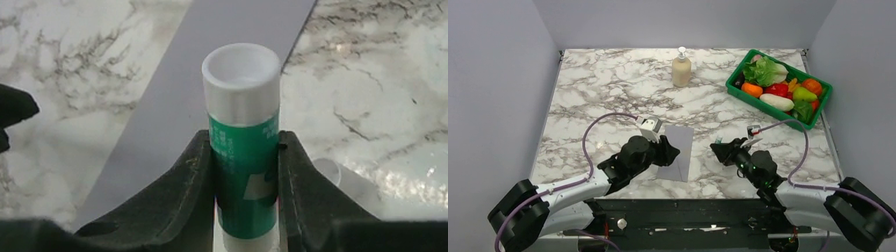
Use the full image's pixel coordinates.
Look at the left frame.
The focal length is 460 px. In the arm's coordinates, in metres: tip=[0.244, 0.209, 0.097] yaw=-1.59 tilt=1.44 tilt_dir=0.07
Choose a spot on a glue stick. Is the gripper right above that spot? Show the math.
Glue stick: at (240, 81)
Where the gripper would land: (358, 204)
Gap right in the image ~ 0.025 m (measured parallel to the ground, though from here the point appears left of the landing spot)
Gap up in the image ~ -0.003 m
Image right, in the arm's axes = (cos(yaw), sin(yaw)) = (cos(-1.59), sin(-1.59)) = (-0.019, -1.000)
Image up, in the arm's axes = (-sin(yaw), cos(yaw)) = (1.000, -0.019)
Move = gap right * image right + gap up * image up = 0.025 * (-0.019, -1.000) + (-0.003) * (1.000, -0.019) = (-0.003, -0.025) m
Goal = tip + move = (0.244, 0.209) + (-0.003, -0.025) = (0.241, 0.184) m
Distance to move = sqrt((-0.003)**2 + (-0.025)**2) = 0.025 m
Lined up (within 0.02 m)? 0.025 >= 0.02, so no
